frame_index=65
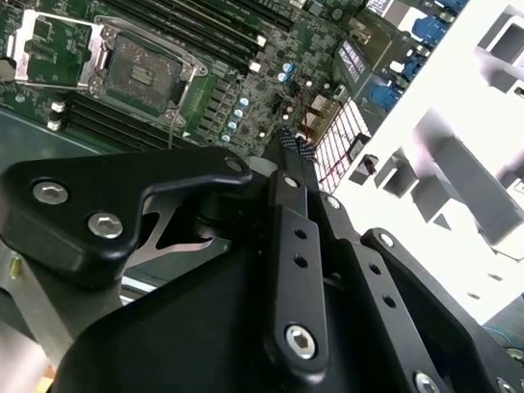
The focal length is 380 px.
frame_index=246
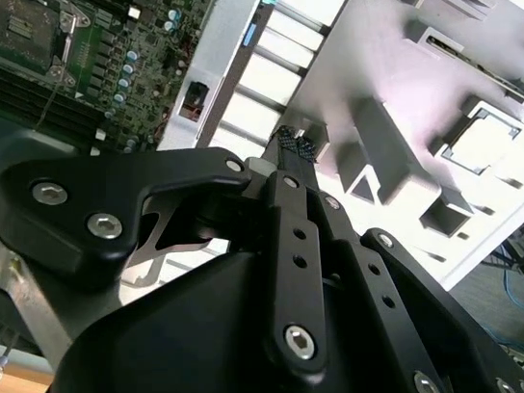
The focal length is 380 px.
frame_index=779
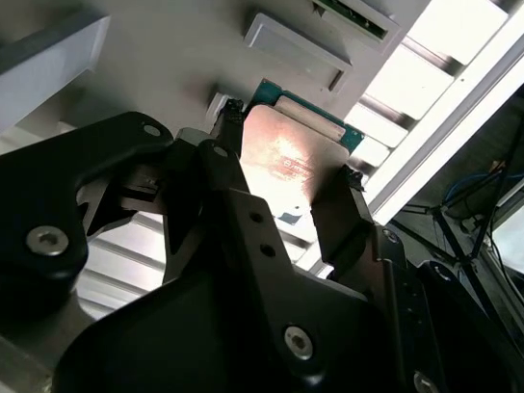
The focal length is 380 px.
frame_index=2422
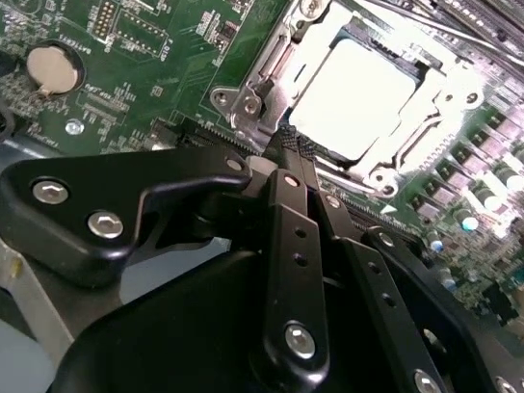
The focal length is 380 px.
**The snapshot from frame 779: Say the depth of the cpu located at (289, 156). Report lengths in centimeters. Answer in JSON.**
{"result_cm": 14.4}

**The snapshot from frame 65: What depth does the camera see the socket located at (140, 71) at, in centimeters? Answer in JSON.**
{"result_cm": 33.4}

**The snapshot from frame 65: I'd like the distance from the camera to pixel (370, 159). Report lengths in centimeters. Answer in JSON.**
{"result_cm": 21.1}

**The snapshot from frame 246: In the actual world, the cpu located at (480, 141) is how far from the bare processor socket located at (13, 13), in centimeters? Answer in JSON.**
{"result_cm": 41.6}

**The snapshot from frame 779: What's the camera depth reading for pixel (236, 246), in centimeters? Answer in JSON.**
{"result_cm": 7.7}

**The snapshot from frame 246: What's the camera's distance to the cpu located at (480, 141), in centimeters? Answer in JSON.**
{"result_cm": 35.1}

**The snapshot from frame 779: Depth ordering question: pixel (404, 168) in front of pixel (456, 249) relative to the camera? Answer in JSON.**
{"result": true}

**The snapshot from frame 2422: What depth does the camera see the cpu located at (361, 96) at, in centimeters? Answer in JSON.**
{"result_cm": 15.5}

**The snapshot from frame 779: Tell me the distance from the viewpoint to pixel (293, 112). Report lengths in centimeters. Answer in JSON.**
{"result_cm": 13.6}

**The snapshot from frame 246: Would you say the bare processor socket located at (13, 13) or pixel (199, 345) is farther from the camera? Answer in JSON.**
{"result": "bare processor socket located at (13, 13)"}

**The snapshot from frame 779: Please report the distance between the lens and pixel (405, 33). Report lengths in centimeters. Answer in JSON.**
{"result_cm": 19.8}

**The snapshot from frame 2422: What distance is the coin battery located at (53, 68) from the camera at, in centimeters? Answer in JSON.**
{"result_cm": 15.2}

